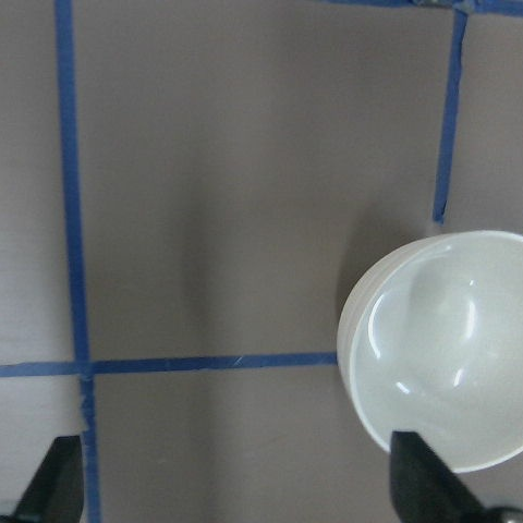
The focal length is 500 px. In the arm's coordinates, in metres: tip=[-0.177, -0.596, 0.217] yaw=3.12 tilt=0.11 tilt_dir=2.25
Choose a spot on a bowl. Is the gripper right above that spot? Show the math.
Bowl: at (438, 342)
Going straight down, the gripper lands at: (189, 285)
Gap right in the image ≈ 0.184 m
Gap up in the image ≈ -0.043 m
Image right, in the arm's axes = (cos(yaw), sin(yaw)) = (cos(3.12), sin(3.12)) = (-1.000, 0.022)
Image up, in the arm's axes = (-sin(yaw), cos(yaw)) = (-0.022, -1.000)
Move = gap right * image right + gap up * image up = 0.184 * (-1.000, 0.022) + (-0.043) * (-0.022, -1.000) = (-0.183, 0.047) m
New position = tip + move = (-0.177, -0.596) + (-0.183, 0.047) = (-0.360, -0.549) m
Length of the move = sqrt((-0.183)^2 + 0.047^2) = 0.189 m
Lined up (within 0.02 m)? 0.189 >= 0.02, so no
